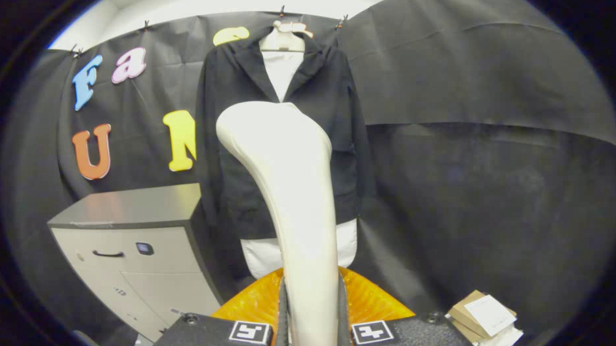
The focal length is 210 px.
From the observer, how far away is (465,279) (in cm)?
44.6

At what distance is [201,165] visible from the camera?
15.37 inches

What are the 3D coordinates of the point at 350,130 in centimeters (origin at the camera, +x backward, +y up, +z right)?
(-48.3, 11.5, 9.9)

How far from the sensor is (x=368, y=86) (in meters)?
0.79

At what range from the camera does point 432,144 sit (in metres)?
0.57

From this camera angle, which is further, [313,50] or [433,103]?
[433,103]

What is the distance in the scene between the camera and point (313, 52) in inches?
16.06

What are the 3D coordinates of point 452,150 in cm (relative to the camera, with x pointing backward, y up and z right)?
(-50.5, 8.3, 41.8)

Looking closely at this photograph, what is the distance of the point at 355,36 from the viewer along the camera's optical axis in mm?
802

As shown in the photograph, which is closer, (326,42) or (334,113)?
(334,113)

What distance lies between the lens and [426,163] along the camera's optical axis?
601 mm

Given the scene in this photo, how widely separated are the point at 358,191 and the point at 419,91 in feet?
1.44

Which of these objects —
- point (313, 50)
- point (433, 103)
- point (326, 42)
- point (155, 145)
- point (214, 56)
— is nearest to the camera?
point (214, 56)

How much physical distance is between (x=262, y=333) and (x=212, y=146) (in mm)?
401

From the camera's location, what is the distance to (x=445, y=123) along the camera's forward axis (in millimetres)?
515

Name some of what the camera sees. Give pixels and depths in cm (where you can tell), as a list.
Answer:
- white shirt hem (258, 257): 44.8 cm
- paper (485, 322)
- cream garment steamer (294, 207)
- black jacket (337, 141): 46.5 cm
- grey drawer cabinet (133, 246)

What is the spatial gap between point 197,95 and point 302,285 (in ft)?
1.44

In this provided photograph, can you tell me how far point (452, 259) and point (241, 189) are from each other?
670mm
